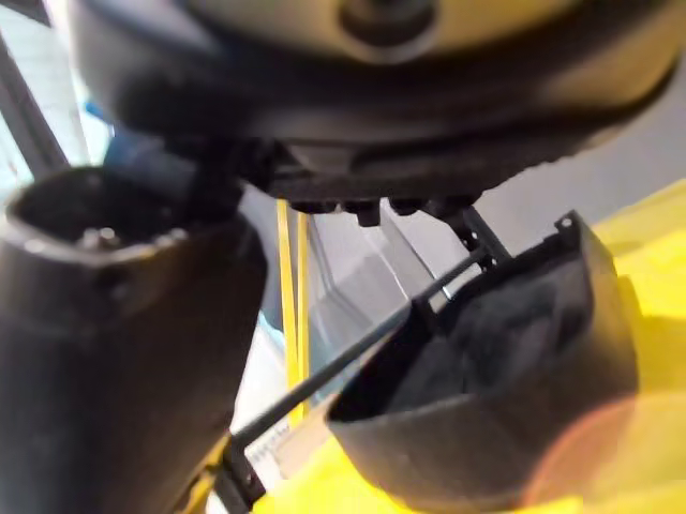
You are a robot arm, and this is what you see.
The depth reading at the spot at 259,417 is 0.315 meters.
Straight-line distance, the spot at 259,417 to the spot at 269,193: 0.295 meters.
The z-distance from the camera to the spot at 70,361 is 0.044 meters.
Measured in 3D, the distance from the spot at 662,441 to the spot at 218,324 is 0.131 meters.
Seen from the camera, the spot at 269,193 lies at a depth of 0.080 meters.
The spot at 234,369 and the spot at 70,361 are 0.031 meters apart.
